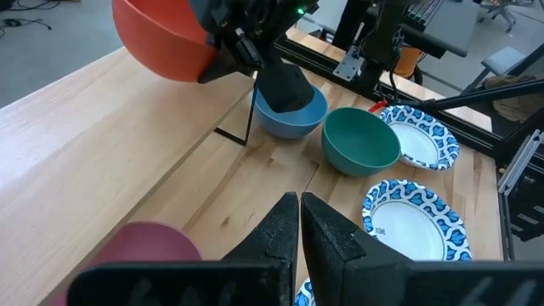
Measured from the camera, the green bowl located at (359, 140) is 55.6 cm away.
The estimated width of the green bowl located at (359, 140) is 14.8 cm.
